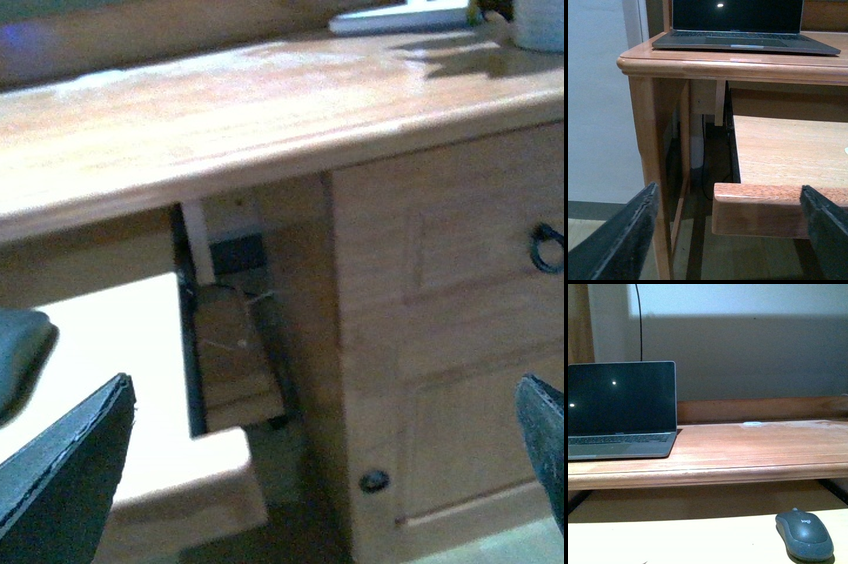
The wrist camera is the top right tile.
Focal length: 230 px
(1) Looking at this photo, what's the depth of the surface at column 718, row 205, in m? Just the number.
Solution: 0.187
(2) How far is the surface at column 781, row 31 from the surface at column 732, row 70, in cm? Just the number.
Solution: 29.7
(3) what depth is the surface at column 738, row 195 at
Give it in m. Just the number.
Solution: 0.186
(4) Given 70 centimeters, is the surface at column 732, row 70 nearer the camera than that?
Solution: yes
